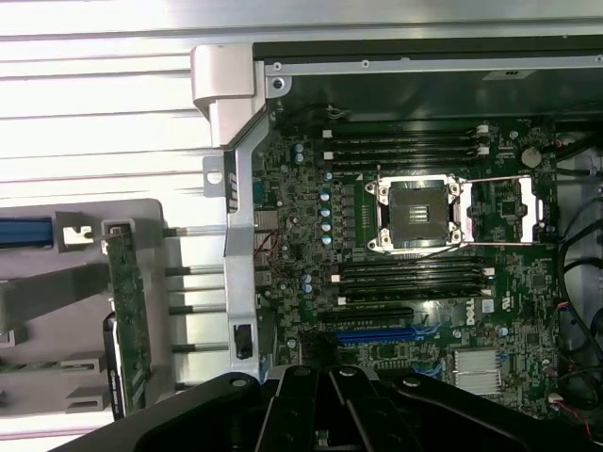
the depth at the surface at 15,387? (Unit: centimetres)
36.8 centimetres
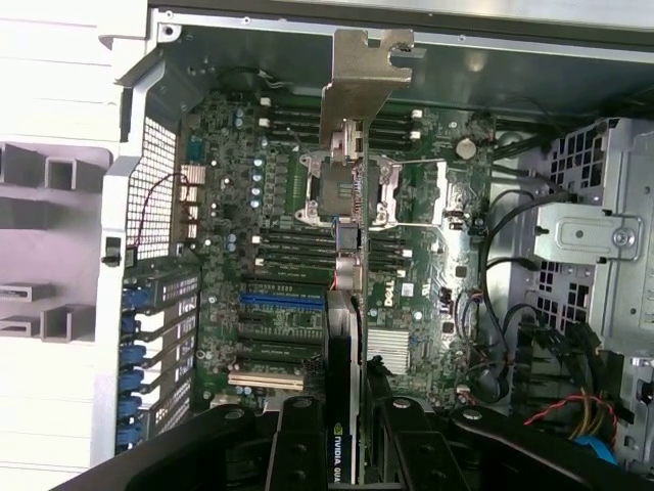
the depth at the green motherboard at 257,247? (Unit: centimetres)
40.5 centimetres
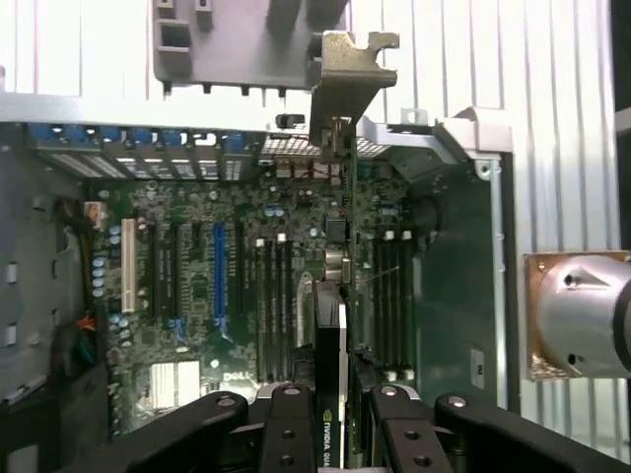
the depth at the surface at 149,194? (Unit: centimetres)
37.1 centimetres
